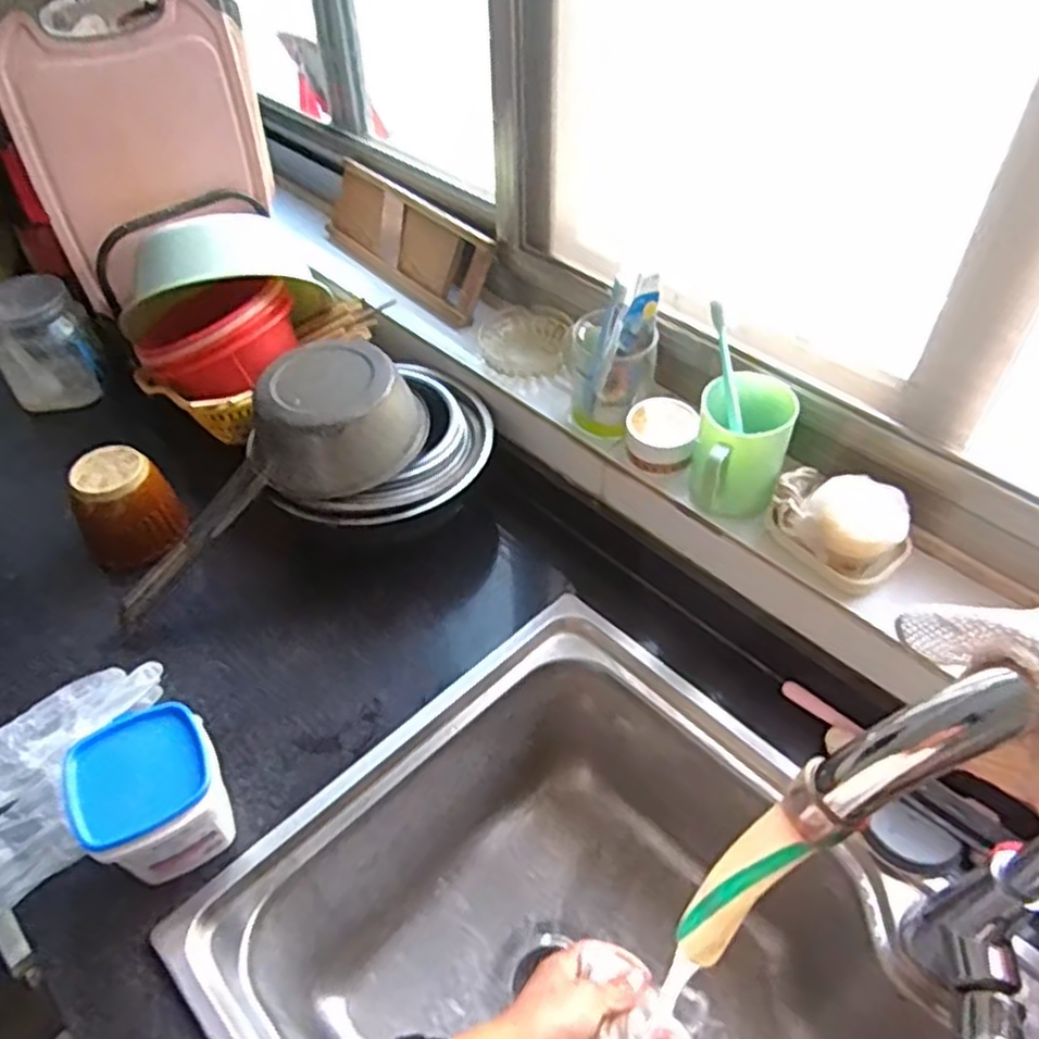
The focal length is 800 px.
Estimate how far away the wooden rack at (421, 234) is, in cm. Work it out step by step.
Opposite edges: (333, 203), (483, 289)
Real span ≈ 20.9 cm
Span in pixels = sqrt((483 - 333)^2 + (289 - 203)^2) = 173 px
Distance = focal length * real span / span in pixels = 800 * 20.9 / 173 = 96.6 cm
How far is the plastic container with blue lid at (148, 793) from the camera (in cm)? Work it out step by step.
Opposite edges: (122, 715), (177, 878)
Real span ≈ 13.1 cm
Span in pixels = sqrt((177 - 122)^2 + (878 - 715)^2) = 172 px
Distance = focal length * real span / span in pixels = 800 * 13.1 / 172 = 60.9 cm
